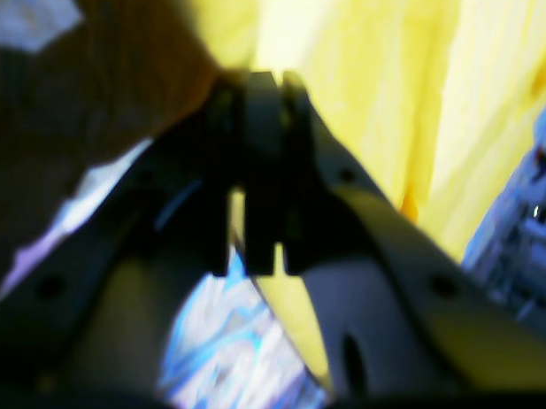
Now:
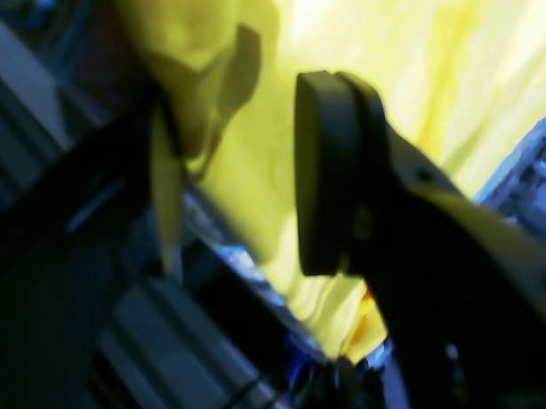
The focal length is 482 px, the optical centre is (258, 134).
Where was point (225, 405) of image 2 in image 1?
out of view
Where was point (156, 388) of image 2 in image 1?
out of view
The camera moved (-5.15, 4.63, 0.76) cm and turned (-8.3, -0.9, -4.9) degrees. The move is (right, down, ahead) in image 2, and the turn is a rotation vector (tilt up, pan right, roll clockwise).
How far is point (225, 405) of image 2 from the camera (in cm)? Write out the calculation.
Match in image 1: out of view, so can't triangulate
Depth by eye ~ 28.4 cm
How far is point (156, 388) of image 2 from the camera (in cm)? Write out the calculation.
Match in image 1: out of view, so can't triangulate
Depth by eye ~ 29.5 cm
